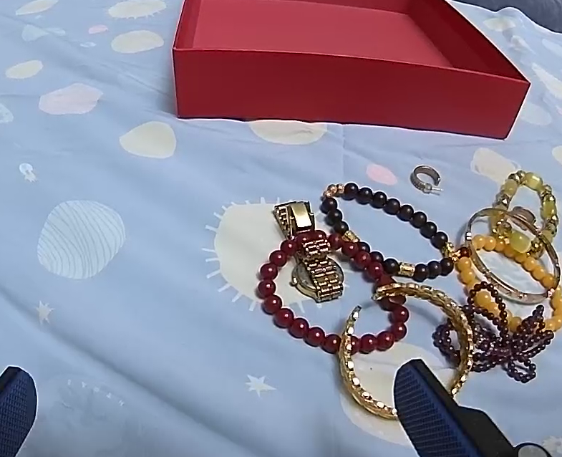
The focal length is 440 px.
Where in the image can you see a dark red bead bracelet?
(286, 301)

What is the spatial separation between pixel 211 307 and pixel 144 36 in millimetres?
276

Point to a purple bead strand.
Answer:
(505, 340)

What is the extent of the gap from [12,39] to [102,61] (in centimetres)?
13.0

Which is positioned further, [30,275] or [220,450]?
[30,275]

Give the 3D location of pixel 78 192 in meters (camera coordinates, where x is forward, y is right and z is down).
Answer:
(0.216, -0.107, -0.020)

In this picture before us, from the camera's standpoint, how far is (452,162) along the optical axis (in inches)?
10.56

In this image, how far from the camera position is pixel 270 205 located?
22.4 centimetres

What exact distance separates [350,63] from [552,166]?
0.177 metres

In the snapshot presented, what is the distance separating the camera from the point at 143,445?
138mm

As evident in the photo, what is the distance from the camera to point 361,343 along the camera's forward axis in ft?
0.575

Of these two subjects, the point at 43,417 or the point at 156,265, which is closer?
the point at 43,417

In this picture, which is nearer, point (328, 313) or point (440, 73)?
point (328, 313)

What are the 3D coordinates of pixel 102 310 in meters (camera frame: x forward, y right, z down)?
(0.172, -0.074, 0.035)

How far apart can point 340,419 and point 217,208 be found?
0.118 metres

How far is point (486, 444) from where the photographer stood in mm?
74

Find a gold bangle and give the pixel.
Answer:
[360,387]

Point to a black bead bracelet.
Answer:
[396,211]

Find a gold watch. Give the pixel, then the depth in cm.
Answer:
(315, 259), 19.8 cm

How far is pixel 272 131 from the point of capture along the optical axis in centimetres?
26.6

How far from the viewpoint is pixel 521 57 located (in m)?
0.417

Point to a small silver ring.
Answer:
(423,178)

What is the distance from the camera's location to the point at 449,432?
0.275 ft
